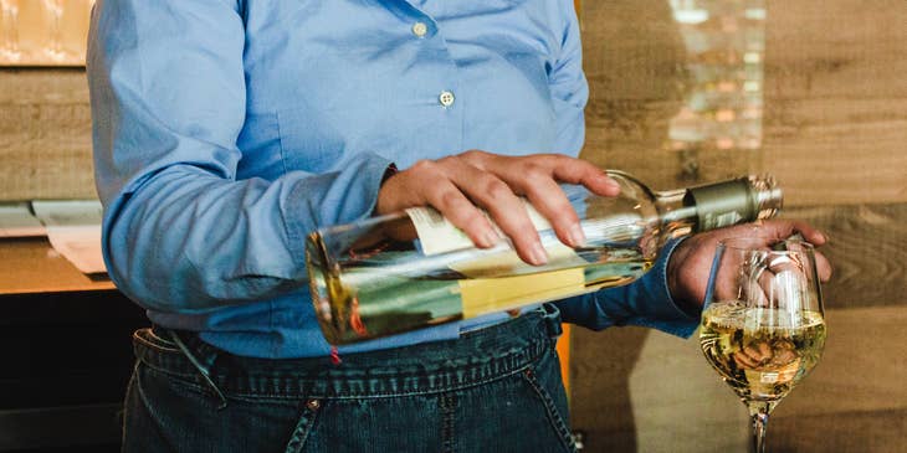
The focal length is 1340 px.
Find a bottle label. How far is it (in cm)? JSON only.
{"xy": [496, 256], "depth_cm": 83.9}
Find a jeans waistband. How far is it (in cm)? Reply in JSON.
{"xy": [357, 367], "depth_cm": 102.8}
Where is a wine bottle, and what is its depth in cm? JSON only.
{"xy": [496, 278], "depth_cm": 85.9}
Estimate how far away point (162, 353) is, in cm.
108.4
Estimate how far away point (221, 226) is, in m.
0.860
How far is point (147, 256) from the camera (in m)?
0.907
